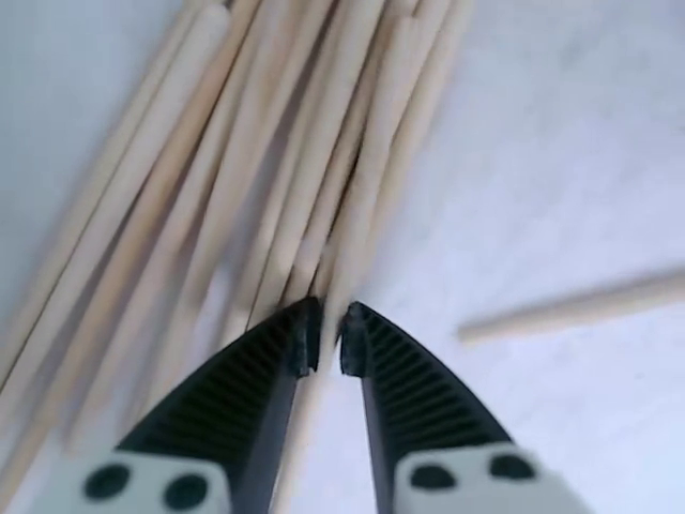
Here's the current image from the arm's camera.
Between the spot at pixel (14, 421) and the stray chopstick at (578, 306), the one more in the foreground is the stray chopstick at (578, 306).
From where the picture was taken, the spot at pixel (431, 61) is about 8.9cm away.
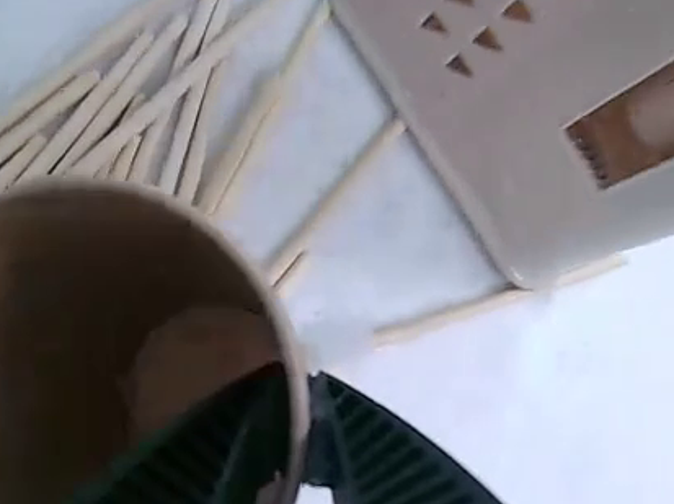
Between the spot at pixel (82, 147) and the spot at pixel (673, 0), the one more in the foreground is the spot at pixel (673, 0).
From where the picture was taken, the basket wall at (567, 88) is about 21.4cm away.
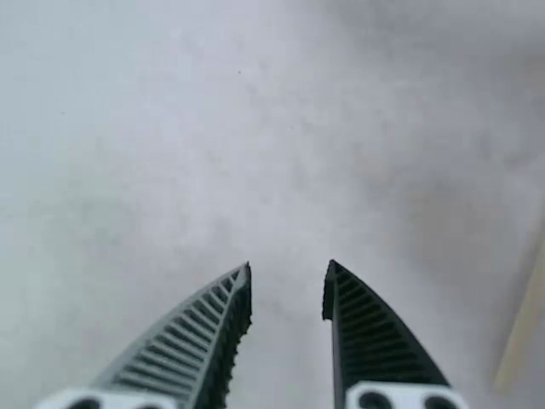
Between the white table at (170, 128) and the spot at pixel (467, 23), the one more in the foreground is the spot at pixel (467, 23).
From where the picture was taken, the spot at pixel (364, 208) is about 15.8cm away.
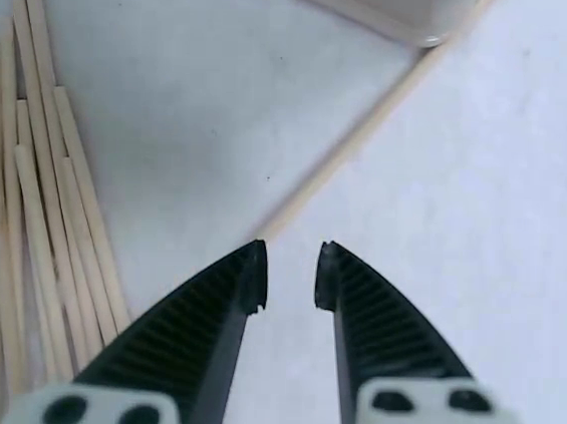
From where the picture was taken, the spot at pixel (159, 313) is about 10.4cm away.
